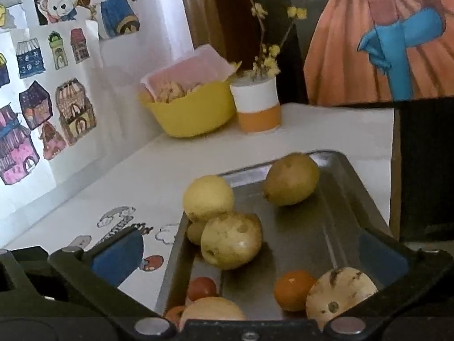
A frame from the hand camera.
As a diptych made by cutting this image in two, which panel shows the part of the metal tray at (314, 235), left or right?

right

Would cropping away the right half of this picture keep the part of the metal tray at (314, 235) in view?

no

